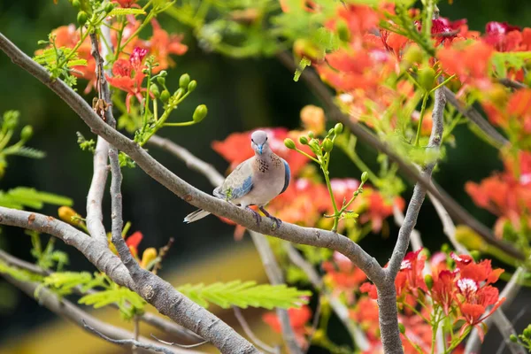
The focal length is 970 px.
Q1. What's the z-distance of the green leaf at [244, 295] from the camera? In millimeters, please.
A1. About 1665 millimeters.

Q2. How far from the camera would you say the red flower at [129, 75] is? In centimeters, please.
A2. About 154 centimeters.

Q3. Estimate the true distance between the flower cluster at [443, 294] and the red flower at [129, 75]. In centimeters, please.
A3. About 59 centimeters.

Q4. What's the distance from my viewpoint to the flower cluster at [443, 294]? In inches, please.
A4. About 57 inches.

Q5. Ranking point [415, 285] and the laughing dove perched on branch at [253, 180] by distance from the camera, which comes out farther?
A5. The laughing dove perched on branch at [253, 180].

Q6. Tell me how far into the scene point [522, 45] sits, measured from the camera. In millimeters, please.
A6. About 1519 millimeters.

